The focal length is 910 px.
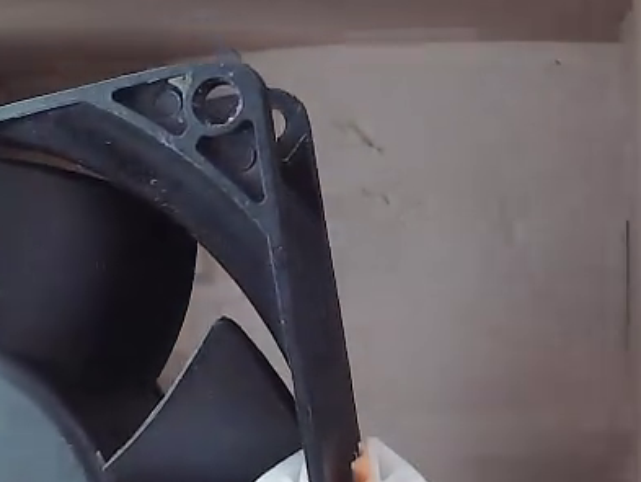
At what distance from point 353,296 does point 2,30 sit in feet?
0.320

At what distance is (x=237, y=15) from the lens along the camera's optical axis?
17.3 centimetres

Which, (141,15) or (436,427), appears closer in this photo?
(141,15)

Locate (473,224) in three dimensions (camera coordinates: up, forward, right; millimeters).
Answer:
(4, 193, 33)

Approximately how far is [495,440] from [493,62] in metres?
0.083

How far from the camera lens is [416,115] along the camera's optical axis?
196 millimetres

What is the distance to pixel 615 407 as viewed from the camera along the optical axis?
0.184 meters

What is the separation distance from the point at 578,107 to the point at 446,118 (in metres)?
0.029

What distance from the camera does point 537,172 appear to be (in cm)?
18.9

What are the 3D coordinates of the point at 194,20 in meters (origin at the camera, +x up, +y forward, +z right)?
(0.045, 0.176, -0.025)

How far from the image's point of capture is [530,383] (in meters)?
0.190

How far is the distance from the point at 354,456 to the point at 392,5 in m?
0.084

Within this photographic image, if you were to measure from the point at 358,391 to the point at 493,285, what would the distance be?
39mm

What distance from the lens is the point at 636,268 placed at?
16.4cm

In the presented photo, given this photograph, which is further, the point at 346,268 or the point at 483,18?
the point at 346,268

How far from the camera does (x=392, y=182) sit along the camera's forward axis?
0.198 metres

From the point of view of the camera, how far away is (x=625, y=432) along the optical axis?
0.180 meters

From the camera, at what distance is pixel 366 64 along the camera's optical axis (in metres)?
0.199

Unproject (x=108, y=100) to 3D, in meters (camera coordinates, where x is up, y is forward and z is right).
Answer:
(0.019, 0.113, -0.027)

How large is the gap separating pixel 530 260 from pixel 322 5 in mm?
71

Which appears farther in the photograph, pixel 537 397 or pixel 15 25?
pixel 537 397
